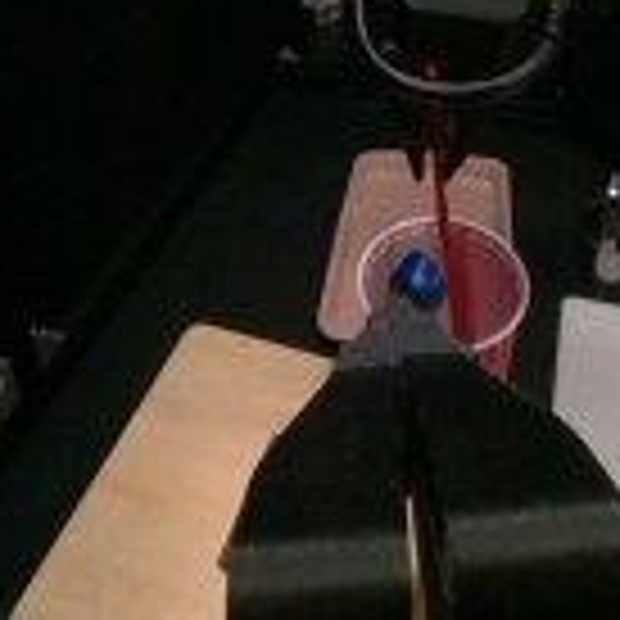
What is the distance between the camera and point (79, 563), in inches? In this image, the depth of point (79, 563) is roughly 13.4 inches.
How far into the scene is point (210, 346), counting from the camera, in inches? The camera is separated from point (210, 346) by 16.6 inches.
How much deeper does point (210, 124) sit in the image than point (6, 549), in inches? Point (210, 124) sits deeper in the scene than point (6, 549), by 11.1 inches.
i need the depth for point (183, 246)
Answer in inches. Seen from the camera, point (183, 246) lies at a depth of 27.3 inches.
